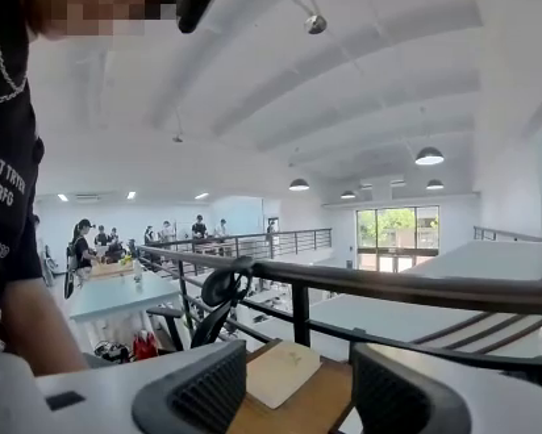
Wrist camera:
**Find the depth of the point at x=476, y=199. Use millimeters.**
Somewhere near 4157 millimeters.

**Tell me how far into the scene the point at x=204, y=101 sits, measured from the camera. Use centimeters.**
376.2 centimeters or so.

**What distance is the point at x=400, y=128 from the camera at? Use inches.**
I'd estimate 163.9 inches.

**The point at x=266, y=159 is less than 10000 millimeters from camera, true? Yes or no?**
yes

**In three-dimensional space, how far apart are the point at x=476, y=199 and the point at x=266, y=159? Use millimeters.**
Close to 6554 millimeters.

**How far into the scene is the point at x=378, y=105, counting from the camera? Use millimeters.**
The point at x=378, y=105 sits about 3531 millimeters away.

